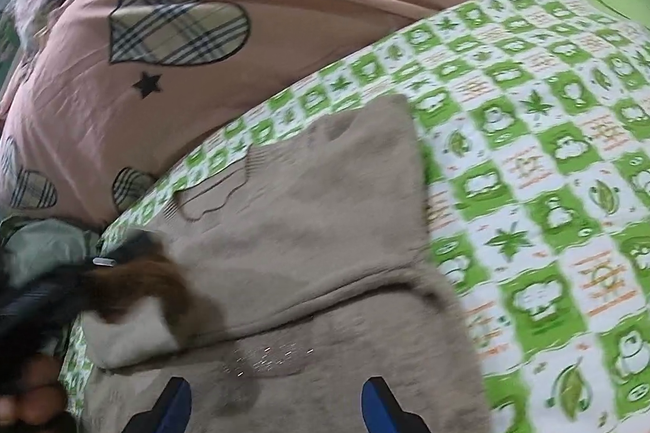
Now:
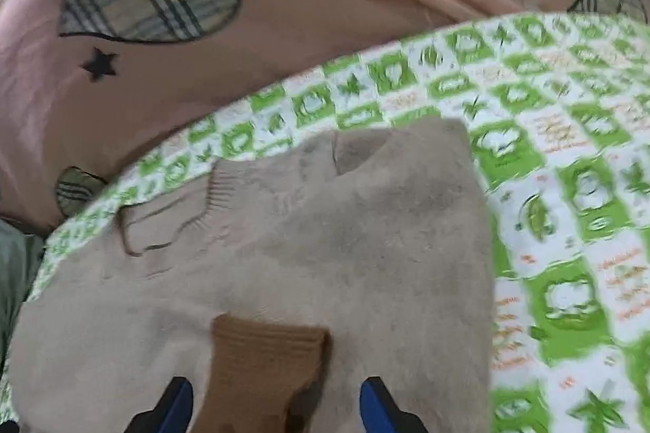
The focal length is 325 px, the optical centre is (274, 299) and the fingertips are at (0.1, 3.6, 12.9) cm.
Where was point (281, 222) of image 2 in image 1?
[298, 178]
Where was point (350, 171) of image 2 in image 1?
[336, 138]
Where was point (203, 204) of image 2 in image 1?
[243, 177]
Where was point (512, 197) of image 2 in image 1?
[440, 136]
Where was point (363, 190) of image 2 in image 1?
[345, 145]
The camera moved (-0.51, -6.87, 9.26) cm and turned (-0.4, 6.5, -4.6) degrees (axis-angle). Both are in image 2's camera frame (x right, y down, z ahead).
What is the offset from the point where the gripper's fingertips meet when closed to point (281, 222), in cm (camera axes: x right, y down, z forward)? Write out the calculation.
Same point in image 1: (298, 178)
Lens distortion: too large to triangulate
Estimated depth ~ 20.8 cm
Right of the camera ~ 0.4 cm
Down from the camera ~ -5.1 cm
From the fingertips = (right, down, depth) - fingertips = (0.4, -5.1, 20.8) - (0.1, 3.6, 12.9) = (0.3, -8.7, 7.9) cm
Between the fingers? no
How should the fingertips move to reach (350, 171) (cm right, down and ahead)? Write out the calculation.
Same point in image 1: (336, 138)
Lens distortion: too large to triangulate
Estimated depth ~ 17.2 cm
Right of the camera ~ 4.4 cm
Down from the camera ~ -7.4 cm
From the fingertips = (right, down, depth) - fingertips = (4.4, -7.4, 17.2) - (0.1, 3.6, 12.9) = (4.3, -11.0, 4.3) cm
Between the fingers? no
